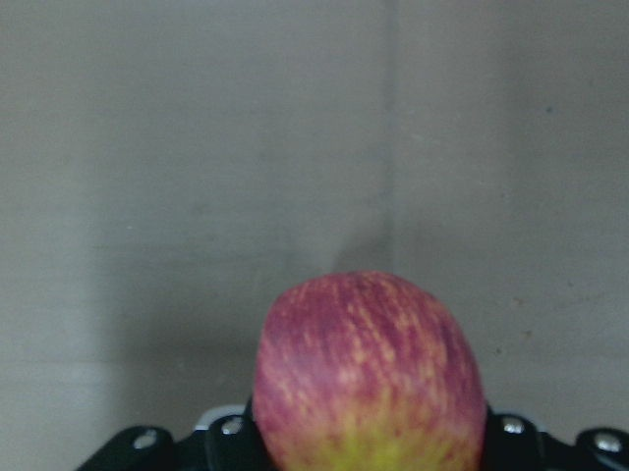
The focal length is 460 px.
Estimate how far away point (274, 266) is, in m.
0.183
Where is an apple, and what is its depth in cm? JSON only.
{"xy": [368, 382], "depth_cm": 10.4}
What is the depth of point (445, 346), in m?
0.114
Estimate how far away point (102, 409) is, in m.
0.193
